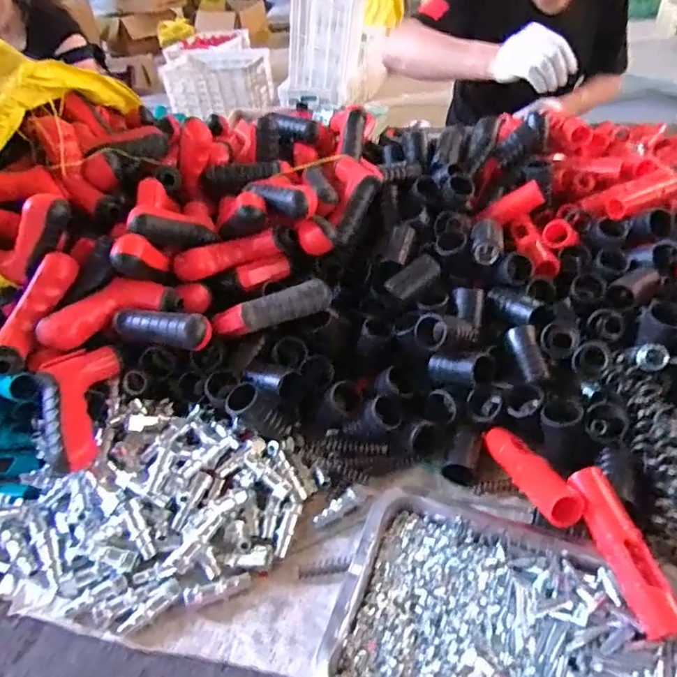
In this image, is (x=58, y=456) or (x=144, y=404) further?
(x=144, y=404)

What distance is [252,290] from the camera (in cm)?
61.0

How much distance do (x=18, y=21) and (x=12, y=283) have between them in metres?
1.741

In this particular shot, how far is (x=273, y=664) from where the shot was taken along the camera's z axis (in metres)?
0.393

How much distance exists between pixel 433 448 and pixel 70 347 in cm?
38.6

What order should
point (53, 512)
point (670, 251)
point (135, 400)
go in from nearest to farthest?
point (53, 512) < point (135, 400) < point (670, 251)

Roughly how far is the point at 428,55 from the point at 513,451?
939 mm

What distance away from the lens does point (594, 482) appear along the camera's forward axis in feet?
1.368

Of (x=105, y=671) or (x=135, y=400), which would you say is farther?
(x=135, y=400)

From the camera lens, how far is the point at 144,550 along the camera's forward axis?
448 mm

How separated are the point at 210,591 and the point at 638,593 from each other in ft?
1.077

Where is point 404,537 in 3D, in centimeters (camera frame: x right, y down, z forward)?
(5.6, 16.8, 43.5)

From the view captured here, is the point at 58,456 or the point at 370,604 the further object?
the point at 58,456

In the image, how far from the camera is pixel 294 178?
71.3cm

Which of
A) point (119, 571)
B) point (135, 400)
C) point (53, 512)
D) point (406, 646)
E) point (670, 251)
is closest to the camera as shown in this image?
point (406, 646)

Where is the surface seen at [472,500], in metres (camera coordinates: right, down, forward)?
(0.127, 0.154, 0.487)

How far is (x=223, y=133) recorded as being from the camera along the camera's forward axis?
90.5 cm

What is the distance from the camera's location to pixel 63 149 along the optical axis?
609mm

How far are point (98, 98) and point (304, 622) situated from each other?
0.735m

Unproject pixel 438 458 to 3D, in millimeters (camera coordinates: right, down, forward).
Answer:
(100, 120, 512)

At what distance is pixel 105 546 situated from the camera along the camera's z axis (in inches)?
17.63

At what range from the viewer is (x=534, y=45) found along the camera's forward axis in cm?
92.8

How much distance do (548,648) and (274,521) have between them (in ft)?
0.787
